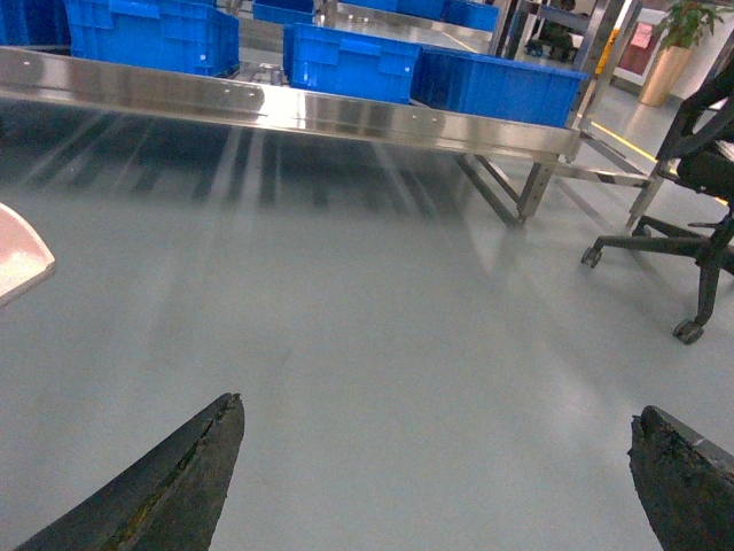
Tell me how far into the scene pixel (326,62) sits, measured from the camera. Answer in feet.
~3.8 feet
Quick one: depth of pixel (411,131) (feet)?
~4.0 feet
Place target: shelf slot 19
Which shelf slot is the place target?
The place target is shelf slot 19.
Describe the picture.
Two dark gripper fingers reach in over a smooth grey surface, with a metal frame holding blue bins behind it and a black wheeled chair base on the right.
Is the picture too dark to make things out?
No, the scene is lit well enough to see things clearly.
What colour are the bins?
Bright blue
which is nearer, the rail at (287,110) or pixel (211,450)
pixel (211,450)
